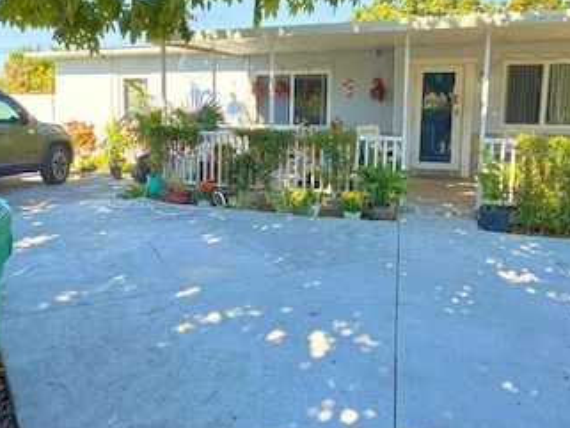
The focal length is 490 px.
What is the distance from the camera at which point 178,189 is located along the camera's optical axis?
7694 mm

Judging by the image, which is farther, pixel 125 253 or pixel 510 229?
pixel 510 229

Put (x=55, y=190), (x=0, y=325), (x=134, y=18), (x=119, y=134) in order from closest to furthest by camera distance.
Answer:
(x=134, y=18), (x=0, y=325), (x=55, y=190), (x=119, y=134)

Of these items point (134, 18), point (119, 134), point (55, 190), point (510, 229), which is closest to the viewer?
point (134, 18)

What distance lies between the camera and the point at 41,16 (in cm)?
354

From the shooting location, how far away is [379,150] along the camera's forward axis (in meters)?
7.28

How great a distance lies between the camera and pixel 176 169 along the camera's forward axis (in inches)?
318

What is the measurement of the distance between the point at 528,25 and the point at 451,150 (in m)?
3.36

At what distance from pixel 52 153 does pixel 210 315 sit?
22.1ft

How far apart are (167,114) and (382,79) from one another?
4300mm

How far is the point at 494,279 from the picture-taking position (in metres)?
4.58

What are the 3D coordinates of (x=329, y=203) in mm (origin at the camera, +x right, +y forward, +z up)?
(621, 7138, 202)

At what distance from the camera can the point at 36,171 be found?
8.61 meters

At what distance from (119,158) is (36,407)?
8.69 metres

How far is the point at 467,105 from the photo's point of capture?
9.27 m

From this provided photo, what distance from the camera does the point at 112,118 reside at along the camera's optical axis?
1189cm

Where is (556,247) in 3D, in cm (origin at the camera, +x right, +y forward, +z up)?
(302, 566, -33)

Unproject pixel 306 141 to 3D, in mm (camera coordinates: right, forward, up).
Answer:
(296, 7214, 1129)

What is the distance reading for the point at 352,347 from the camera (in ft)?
10.7

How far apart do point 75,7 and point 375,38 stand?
19.9ft

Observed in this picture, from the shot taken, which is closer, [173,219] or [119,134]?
[173,219]

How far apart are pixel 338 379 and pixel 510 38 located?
290 inches

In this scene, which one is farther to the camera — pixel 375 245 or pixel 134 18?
pixel 375 245
